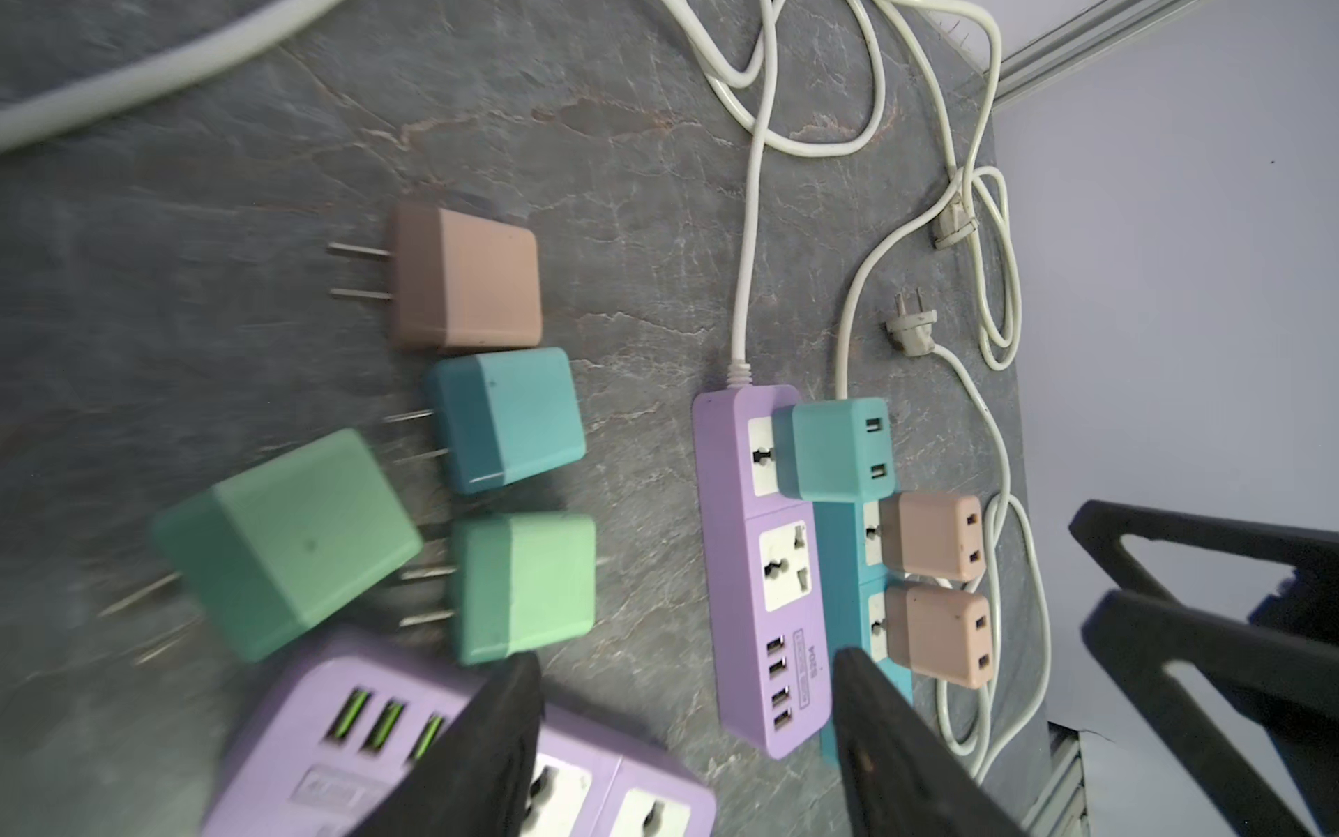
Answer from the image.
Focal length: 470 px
What's the distance from my viewpoint to the teal plug at 834,437 (m)? Round it. Leave out the unit.
0.20
Is the breadth of the teal plug at 834,437 smaller than 0.02 m?
no
Estimate the camera's range to the purple power strip at 774,684. (Unit: m) Round it. Leave out the unit.
0.22
